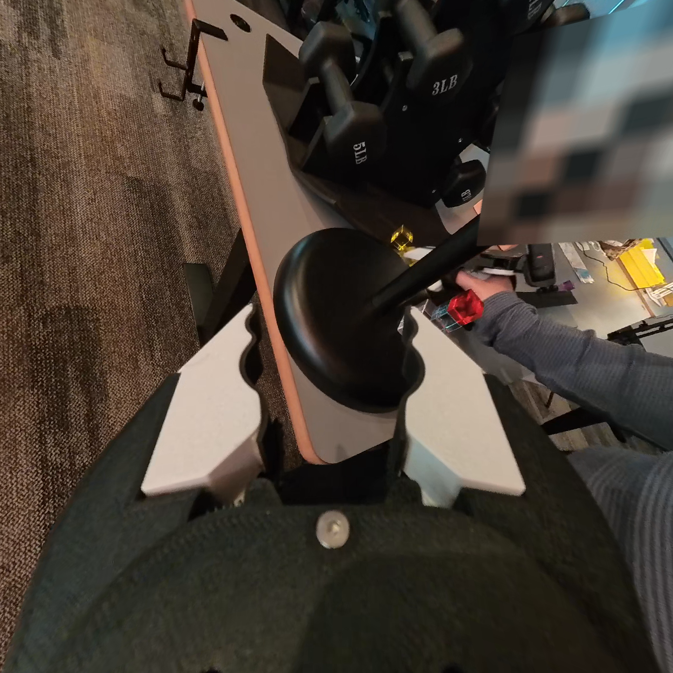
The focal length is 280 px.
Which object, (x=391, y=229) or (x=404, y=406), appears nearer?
(x=404, y=406)

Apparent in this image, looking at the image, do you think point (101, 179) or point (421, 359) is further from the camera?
point (101, 179)

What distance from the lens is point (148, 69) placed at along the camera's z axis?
123.5cm

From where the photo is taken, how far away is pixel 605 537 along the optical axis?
53mm

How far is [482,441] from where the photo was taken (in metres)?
0.070

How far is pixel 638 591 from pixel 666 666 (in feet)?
0.112

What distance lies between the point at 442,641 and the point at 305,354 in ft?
0.811

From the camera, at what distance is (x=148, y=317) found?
86.8 centimetres

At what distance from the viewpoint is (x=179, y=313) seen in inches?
36.26

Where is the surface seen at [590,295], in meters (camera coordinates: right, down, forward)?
(0.974, -0.157, 1.083)

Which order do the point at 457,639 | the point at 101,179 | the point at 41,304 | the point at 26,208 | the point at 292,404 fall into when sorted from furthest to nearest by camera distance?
1. the point at 101,179
2. the point at 26,208
3. the point at 41,304
4. the point at 292,404
5. the point at 457,639

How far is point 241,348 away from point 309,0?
350.3cm

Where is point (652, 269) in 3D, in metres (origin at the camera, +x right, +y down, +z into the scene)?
(1.885, -0.398, 1.684)

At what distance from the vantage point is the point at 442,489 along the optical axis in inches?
2.59

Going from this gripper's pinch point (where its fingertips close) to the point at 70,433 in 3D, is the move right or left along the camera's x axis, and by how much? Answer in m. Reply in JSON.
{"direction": "left", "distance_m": 0.642}

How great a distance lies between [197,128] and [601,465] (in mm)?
1686

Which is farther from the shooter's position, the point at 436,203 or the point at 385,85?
the point at 436,203

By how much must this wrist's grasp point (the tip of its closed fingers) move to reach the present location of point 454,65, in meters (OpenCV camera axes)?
(0.124, -0.269, 0.143)

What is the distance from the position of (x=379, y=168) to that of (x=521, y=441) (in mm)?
482

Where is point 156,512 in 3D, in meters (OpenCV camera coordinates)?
(-0.036, 0.035, 0.056)

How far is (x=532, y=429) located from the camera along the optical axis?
0.073 metres

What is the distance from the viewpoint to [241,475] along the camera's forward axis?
0.067 meters

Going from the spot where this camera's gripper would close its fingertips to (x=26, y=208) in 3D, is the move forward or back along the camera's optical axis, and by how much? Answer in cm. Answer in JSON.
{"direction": "forward", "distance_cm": 65.1}

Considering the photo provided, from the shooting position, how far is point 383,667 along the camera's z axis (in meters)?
0.037

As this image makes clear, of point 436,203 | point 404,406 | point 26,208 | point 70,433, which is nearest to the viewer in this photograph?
point 404,406

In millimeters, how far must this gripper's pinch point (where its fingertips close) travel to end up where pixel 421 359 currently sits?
66

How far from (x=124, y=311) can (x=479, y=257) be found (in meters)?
0.944
